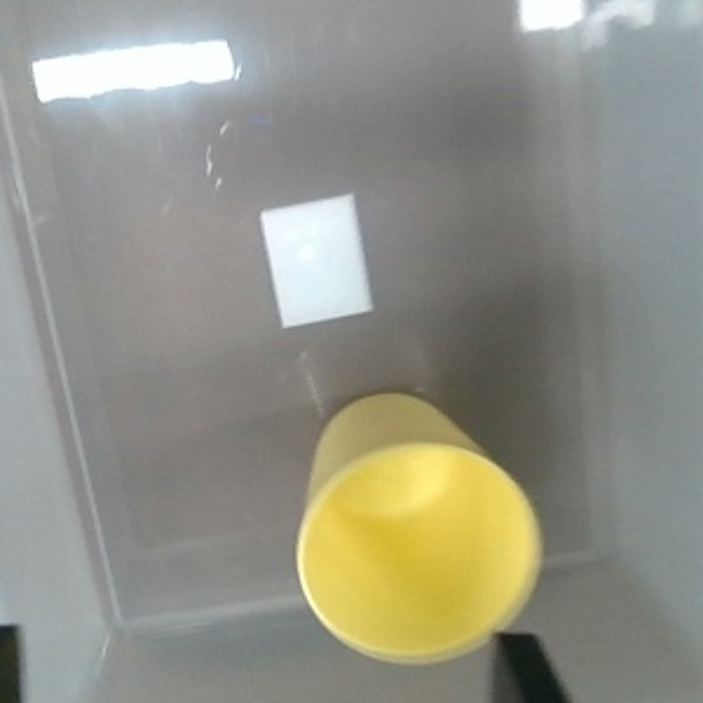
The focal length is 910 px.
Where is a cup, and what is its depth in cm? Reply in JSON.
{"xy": [420, 549], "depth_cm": 34.4}
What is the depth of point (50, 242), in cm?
34.4
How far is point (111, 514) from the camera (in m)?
0.373
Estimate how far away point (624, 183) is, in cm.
32.8
